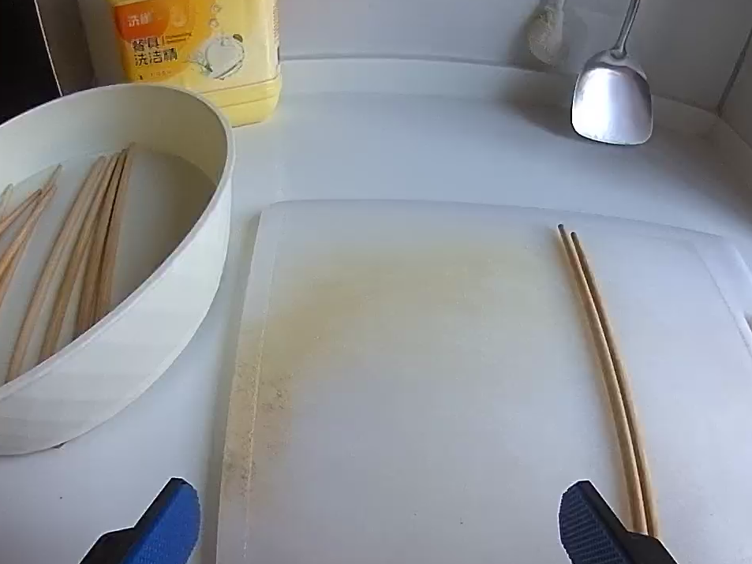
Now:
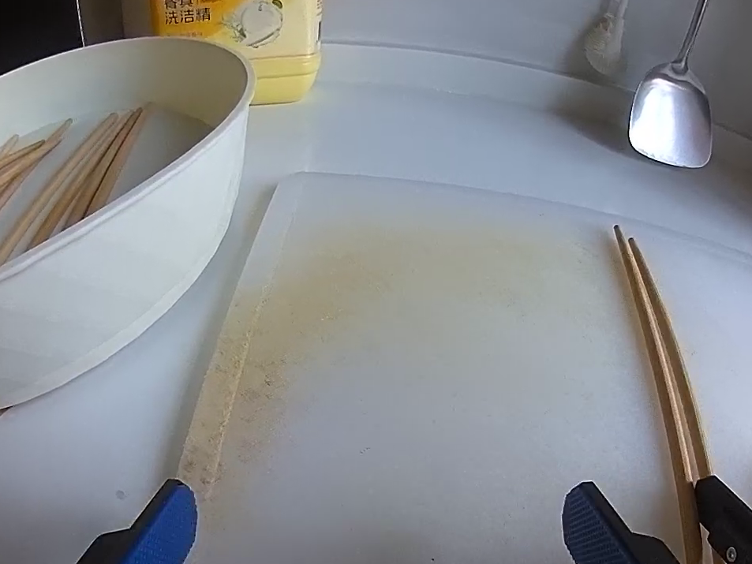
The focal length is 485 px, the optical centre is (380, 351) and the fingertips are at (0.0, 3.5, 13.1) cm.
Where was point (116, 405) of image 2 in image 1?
[158, 427]
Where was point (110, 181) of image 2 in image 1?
[116, 229]
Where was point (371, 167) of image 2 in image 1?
[339, 186]
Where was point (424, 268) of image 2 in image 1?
[395, 283]
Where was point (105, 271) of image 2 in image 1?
[144, 328]
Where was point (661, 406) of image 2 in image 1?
[601, 387]
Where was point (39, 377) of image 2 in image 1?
[93, 416]
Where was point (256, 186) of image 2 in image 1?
[241, 216]
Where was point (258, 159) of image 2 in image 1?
[240, 192]
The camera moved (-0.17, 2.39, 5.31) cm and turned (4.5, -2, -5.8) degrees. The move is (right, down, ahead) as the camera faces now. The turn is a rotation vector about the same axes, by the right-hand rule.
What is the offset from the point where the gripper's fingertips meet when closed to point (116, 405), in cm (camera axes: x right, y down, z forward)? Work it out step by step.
Same point in image 1: (158, 427)
Lens distortion: too large to triangulate
Estimated depth ~ 17.6 cm
Right of the camera ~ -10.8 cm
Down from the camera ~ 2.2 cm
Offset = (right, down, depth) - fingertips = (-10.8, 2.2, 17.6) - (0.0, 3.5, 13.1) = (-10.8, -1.3, 4.5) cm
Is that point where the fingertips would close? no
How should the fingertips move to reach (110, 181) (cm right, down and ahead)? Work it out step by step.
Same point in image 1: (116, 229)
Lens distortion: too large to triangulate
Estimated depth ~ 22.9 cm
Right of the camera ~ -15.1 cm
Down from the camera ~ -9.5 cm
Offset = (right, down, depth) - fingertips = (-15.1, -9.5, 22.9) - (0.0, 3.5, 13.1) = (-15.1, -13.0, 9.8) cm
Is that point where the fingertips would close? no
